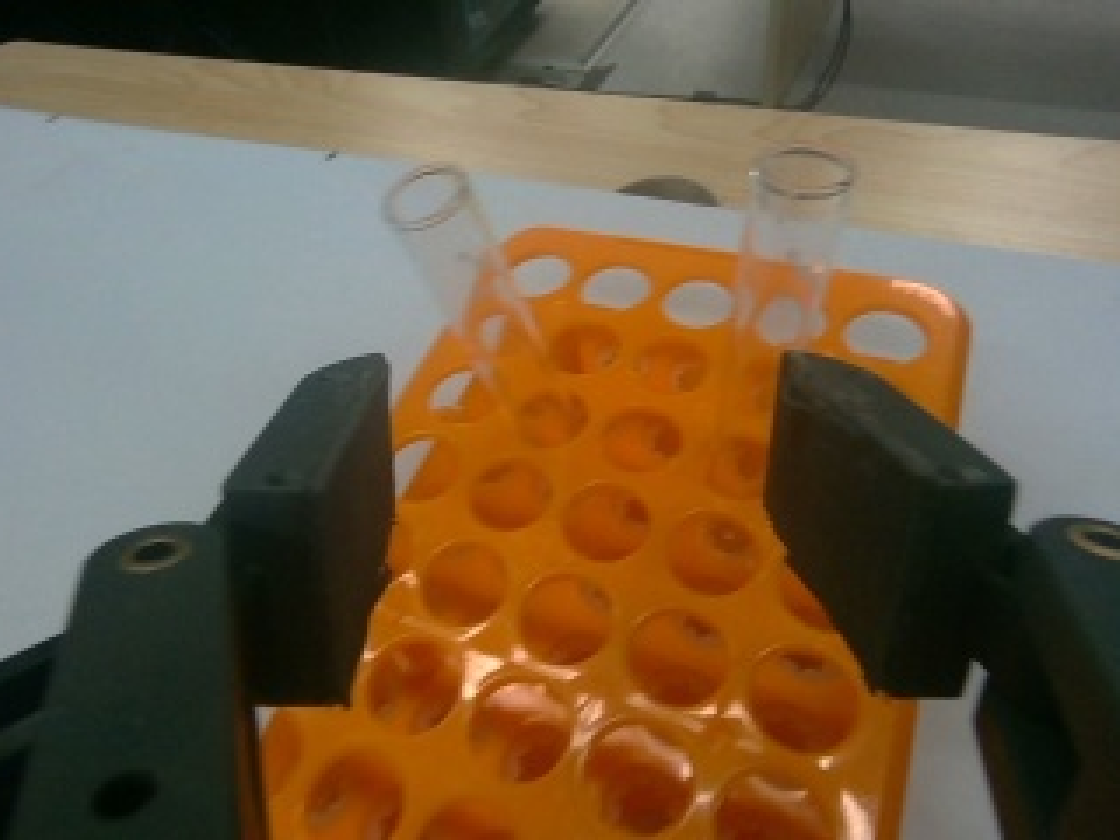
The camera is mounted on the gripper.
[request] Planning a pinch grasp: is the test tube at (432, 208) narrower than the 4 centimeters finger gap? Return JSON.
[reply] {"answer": true}
